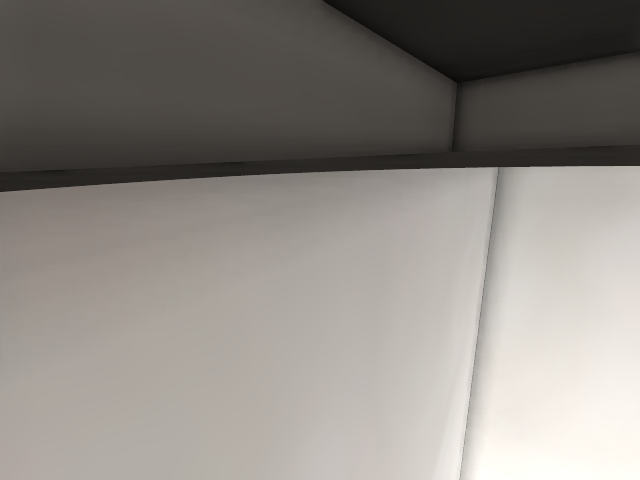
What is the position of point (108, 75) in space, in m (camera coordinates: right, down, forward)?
(-0.120, -0.093, 0.164)

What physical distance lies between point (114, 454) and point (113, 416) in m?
0.01

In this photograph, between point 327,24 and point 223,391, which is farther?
point 327,24

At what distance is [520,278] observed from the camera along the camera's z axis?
0.56 meters

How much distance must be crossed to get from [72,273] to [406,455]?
1.232ft

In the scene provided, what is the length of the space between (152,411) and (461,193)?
1.176 ft

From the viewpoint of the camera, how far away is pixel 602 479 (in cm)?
55.4

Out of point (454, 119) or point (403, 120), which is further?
point (454, 119)

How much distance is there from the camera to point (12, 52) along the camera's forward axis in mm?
135

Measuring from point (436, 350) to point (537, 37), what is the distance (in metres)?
0.45

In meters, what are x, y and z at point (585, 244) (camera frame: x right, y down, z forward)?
(0.446, 0.008, 0.488)

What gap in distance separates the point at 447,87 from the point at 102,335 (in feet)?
2.36

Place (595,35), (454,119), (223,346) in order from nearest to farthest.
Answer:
(223,346) < (595,35) < (454,119)

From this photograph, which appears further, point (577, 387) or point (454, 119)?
point (454, 119)

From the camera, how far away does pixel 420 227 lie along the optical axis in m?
0.25

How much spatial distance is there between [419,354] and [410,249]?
5.24 inches

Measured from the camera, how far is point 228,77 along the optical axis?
0.726ft

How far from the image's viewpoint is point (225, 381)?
10.9 cm

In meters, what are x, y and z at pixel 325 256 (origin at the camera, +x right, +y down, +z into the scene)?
(0.003, 0.008, 0.148)

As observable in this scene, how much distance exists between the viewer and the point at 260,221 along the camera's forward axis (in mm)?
111

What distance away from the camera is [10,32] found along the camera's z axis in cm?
13.4

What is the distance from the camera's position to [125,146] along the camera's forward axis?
17.5 cm

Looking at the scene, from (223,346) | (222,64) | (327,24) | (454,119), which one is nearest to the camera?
(223,346)
